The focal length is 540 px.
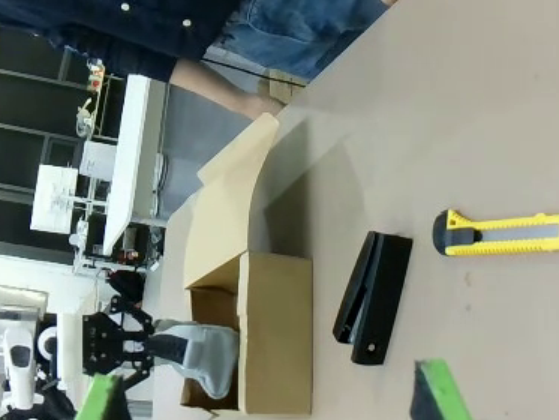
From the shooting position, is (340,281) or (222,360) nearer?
(340,281)

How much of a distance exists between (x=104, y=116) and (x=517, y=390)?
612.8 cm

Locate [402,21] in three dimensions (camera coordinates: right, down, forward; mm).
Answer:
(132, -200, 544)

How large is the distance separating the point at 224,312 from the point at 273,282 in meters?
0.233

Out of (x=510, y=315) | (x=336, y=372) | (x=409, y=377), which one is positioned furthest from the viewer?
(x=336, y=372)

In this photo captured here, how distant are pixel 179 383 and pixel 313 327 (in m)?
0.538

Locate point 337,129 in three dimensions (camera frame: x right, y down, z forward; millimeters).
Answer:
(70, -95, 636)

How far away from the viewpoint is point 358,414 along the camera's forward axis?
0.504 metres

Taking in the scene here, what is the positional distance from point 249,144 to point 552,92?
1.441ft

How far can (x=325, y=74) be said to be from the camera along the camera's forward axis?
0.690 m

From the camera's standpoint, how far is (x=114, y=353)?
2.046ft

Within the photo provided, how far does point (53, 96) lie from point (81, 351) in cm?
662.7

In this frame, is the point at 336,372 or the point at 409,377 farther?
the point at 336,372

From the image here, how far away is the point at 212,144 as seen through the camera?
392.6cm

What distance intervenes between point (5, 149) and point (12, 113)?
49.2cm

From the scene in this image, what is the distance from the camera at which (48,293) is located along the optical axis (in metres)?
5.730

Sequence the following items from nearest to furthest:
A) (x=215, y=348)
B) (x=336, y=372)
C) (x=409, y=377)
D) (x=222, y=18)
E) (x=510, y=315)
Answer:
(x=510, y=315), (x=409, y=377), (x=336, y=372), (x=215, y=348), (x=222, y=18)

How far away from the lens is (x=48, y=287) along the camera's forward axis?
5748 mm

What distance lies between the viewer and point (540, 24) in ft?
1.216

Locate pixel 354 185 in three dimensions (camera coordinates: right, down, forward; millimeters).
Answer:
(82, -27, 586)

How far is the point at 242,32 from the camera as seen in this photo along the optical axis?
2.842 feet

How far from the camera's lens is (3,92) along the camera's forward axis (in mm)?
6150

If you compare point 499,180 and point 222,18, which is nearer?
point 499,180
